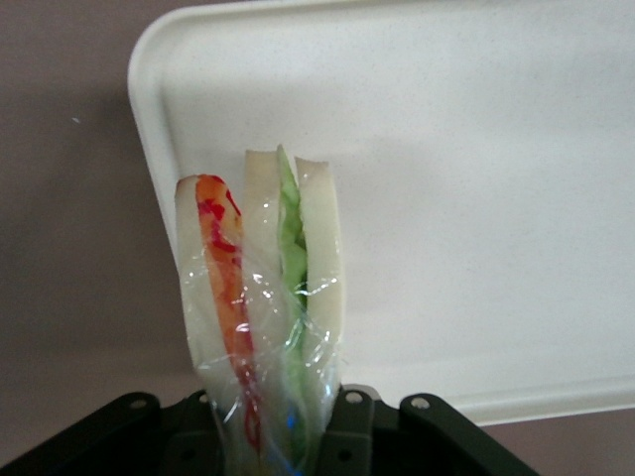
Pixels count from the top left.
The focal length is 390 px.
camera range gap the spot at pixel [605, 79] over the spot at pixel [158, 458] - 8.6 cm.
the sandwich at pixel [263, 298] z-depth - 10.1 cm.
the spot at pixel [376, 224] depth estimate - 21.2 cm.
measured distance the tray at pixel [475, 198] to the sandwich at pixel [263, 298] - 15.3 cm.
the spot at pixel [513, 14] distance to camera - 17.4 cm.
